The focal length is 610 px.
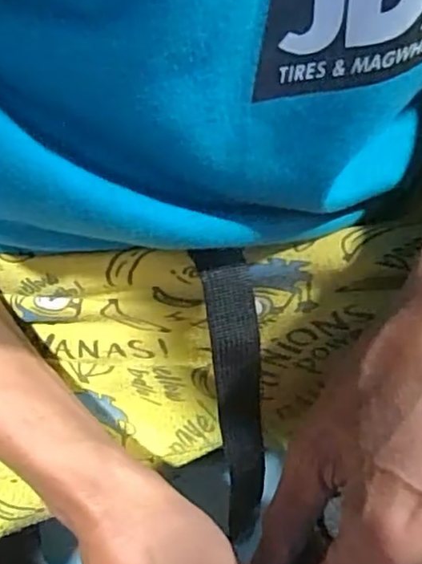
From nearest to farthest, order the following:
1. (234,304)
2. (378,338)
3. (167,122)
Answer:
1. (167,122)
2. (378,338)
3. (234,304)

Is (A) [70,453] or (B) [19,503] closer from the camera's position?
(A) [70,453]

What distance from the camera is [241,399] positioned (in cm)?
28.3

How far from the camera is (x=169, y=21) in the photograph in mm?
177

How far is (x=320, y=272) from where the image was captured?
27.9cm

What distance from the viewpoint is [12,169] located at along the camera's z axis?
19.1 centimetres

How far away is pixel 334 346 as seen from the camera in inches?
11.02

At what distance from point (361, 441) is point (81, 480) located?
10.8 cm

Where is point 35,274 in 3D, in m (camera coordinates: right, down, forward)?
(-0.084, -0.003, 0.290)

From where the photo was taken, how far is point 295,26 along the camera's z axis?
20.3cm

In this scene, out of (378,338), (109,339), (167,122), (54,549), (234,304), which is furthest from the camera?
(54,549)

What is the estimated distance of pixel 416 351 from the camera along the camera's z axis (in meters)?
0.215

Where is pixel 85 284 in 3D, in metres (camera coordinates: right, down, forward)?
(-0.060, 0.002, 0.287)

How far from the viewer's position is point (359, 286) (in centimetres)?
28.1

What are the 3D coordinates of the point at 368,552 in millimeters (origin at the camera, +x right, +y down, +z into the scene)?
(52, 90, 197)

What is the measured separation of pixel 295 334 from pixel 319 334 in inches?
0.42

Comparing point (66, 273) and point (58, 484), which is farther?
point (66, 273)

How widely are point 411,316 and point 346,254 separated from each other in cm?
6.0

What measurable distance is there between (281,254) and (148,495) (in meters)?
0.119

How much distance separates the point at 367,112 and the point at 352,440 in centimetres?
11.2

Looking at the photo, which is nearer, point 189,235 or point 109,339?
point 189,235

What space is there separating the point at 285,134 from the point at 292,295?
0.083m

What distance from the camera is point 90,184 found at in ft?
0.680
